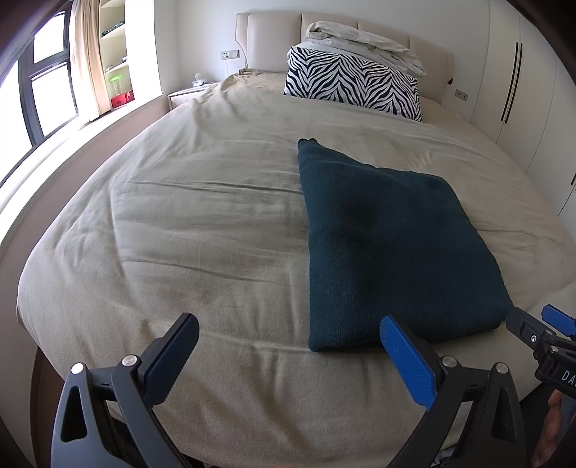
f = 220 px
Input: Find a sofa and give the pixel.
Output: I'd need a view that shows the sofa, and this one doesn't.
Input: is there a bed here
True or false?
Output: true
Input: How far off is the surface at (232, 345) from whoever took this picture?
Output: about 16.2 cm
